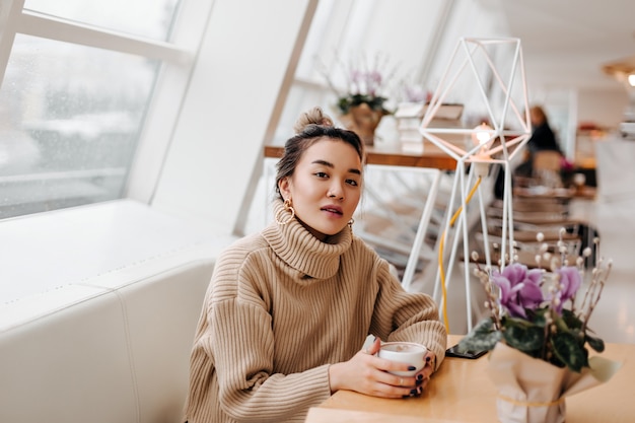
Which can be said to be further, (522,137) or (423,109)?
(423,109)

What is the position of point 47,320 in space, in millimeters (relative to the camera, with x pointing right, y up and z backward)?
(-550, -221, -1483)

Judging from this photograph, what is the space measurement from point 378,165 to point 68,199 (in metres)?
1.10

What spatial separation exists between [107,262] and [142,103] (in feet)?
3.09

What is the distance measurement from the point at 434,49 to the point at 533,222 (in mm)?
2927

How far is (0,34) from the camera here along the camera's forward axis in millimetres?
1884

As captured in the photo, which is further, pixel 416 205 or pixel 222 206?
pixel 416 205

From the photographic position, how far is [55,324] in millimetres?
1492

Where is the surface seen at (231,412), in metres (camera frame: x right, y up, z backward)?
(-0.17, -0.39, -1.43)

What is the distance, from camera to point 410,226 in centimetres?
431

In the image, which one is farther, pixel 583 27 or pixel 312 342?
pixel 583 27

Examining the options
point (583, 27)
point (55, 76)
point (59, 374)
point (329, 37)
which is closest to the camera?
point (59, 374)

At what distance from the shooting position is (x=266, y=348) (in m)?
1.49

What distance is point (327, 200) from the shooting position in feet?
5.17

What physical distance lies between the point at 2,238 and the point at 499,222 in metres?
3.65

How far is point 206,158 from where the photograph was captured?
2969 millimetres

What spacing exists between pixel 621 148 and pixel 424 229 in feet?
29.9

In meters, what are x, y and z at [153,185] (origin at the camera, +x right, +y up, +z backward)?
(-0.67, 0.11, -2.98)

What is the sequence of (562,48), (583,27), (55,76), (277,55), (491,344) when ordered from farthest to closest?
(562,48), (583,27), (277,55), (55,76), (491,344)

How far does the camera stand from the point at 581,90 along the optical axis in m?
21.0

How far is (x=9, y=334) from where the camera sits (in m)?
1.39

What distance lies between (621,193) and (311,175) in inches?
408

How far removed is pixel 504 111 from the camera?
7.04 feet
